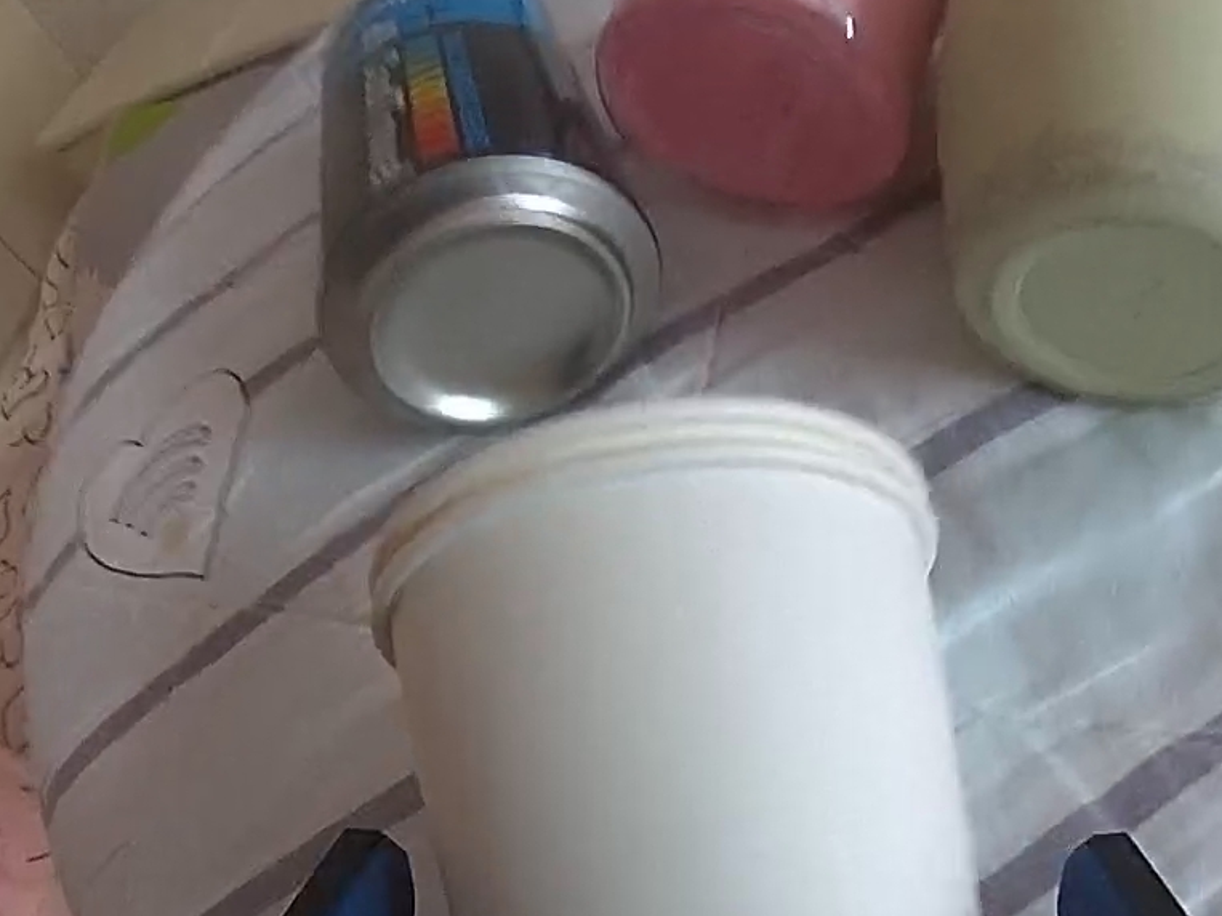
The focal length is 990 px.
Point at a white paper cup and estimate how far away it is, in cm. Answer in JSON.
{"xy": [655, 630], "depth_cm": 9.6}
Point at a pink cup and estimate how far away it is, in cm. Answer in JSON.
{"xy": [763, 60], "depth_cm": 16.9}
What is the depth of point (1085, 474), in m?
0.157
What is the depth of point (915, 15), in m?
0.165
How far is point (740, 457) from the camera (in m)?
0.100
